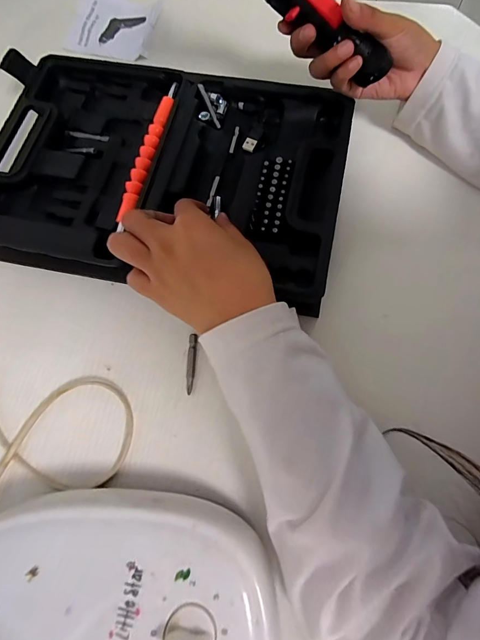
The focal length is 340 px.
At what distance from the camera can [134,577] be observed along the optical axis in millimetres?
266

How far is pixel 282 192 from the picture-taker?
28.0cm

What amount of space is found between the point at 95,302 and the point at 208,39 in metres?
0.336

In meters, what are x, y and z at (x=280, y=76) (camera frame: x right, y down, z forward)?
(0.046, -0.277, 0.326)

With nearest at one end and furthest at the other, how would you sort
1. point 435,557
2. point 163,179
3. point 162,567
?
1. point 435,557
2. point 162,567
3. point 163,179

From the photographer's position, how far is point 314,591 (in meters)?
0.217

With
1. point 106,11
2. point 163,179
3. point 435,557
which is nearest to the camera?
point 435,557

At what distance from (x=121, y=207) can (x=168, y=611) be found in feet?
0.923

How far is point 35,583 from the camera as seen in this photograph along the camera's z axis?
0.908 ft

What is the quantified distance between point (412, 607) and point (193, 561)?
12.9 centimetres

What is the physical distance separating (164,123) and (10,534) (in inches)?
12.97

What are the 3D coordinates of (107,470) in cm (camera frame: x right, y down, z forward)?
(-9.5, 10.3, 32.1)

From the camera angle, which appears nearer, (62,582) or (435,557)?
(435,557)

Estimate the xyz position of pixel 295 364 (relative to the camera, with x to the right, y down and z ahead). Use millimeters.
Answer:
(37, 21, 215)

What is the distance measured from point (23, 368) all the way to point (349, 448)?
0.287 meters

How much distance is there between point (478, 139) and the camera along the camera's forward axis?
0.257m

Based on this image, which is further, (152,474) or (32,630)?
(152,474)

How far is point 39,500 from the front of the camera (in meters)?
0.296

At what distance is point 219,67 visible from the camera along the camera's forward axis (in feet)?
1.182

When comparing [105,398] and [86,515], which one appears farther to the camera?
[105,398]

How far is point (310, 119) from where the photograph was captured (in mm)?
296

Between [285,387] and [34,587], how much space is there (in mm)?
198

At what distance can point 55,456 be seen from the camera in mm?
330
